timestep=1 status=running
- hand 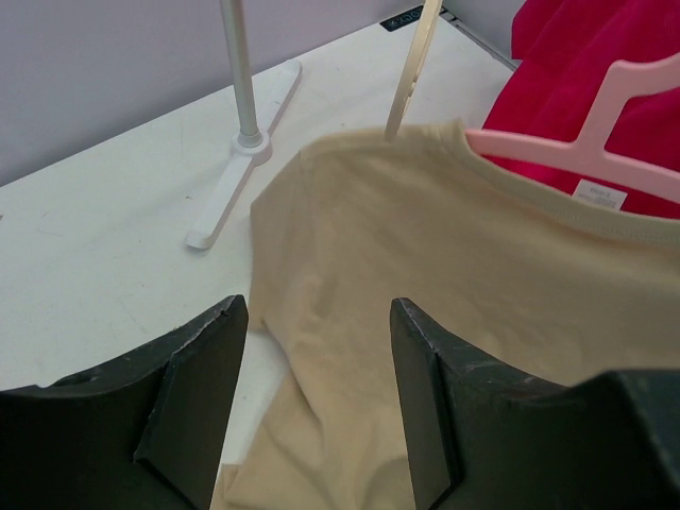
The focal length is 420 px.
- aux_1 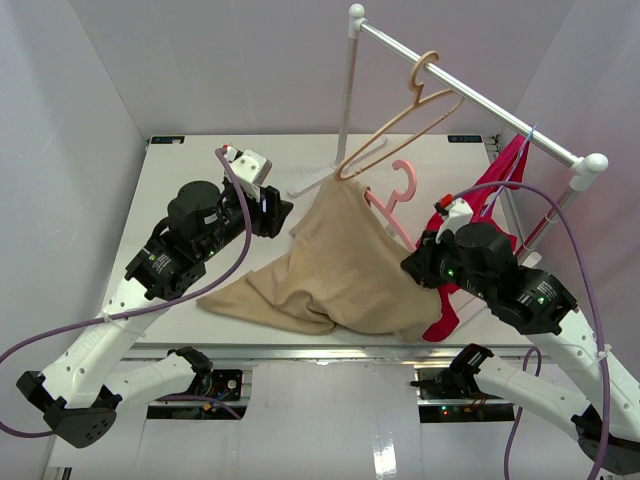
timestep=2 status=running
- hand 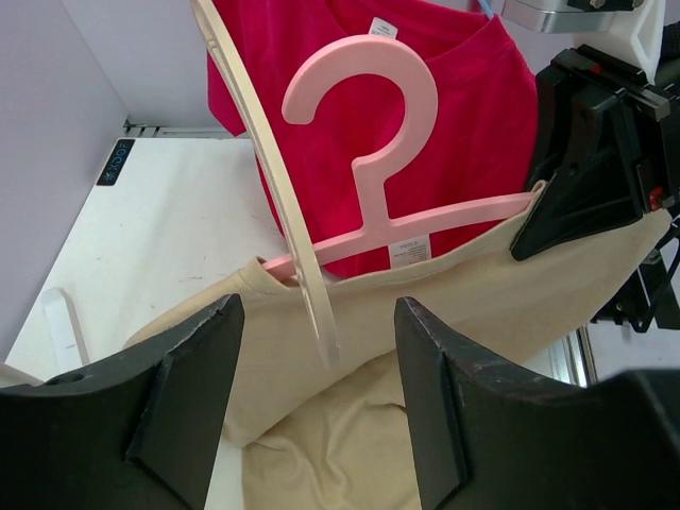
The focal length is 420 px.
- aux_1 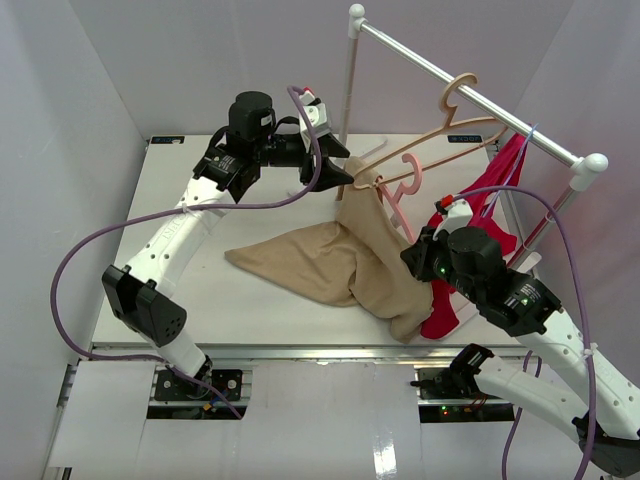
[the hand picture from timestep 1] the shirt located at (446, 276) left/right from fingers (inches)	4.2 right
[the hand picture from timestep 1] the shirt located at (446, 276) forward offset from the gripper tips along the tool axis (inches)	5.6
